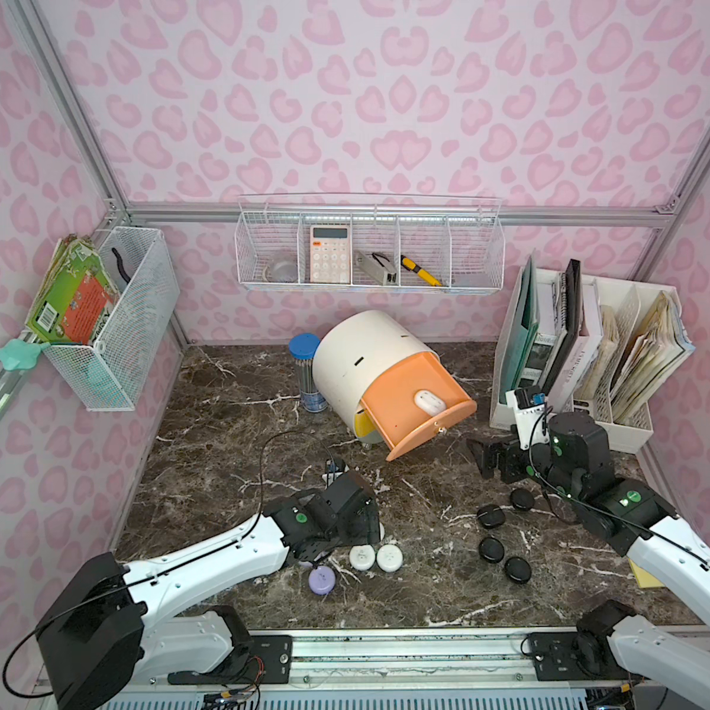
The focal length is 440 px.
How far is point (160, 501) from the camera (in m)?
0.943
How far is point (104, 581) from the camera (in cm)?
43.2
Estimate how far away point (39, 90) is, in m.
0.751
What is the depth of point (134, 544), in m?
0.886
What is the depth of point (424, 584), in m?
0.827
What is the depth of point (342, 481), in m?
0.636
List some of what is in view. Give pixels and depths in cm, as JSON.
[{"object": "yellow middle drawer", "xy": [363, 424], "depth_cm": 87.4}, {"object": "white round drawer cabinet", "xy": [352, 349], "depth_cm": 93.1}, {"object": "stack of magazines", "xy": [661, 340], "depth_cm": 86.2}, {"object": "white pink book", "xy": [577, 362], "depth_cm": 92.3}, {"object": "yellow black utility knife", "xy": [410, 265], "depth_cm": 100.3}, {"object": "round metal tin", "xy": [284, 270], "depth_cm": 97.1}]
